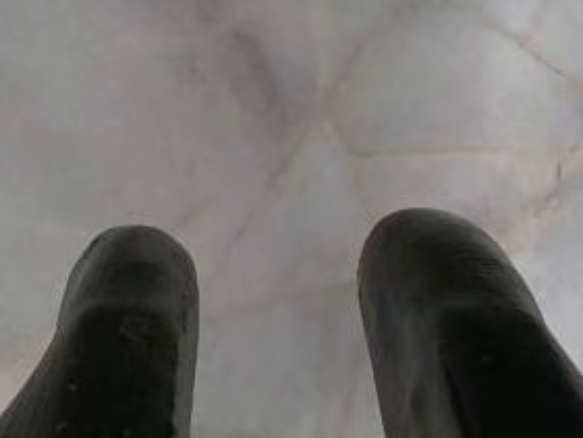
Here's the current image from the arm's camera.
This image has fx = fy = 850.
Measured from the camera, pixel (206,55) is 66.7 cm away.
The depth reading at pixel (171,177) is 65.5 cm.
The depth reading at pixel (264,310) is 66.0 cm.
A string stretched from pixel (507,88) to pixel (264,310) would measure 27.2 cm.
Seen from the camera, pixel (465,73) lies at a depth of 70.3 cm.
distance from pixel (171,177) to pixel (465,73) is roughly 25.7 cm
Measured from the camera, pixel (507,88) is 70.8 cm away.
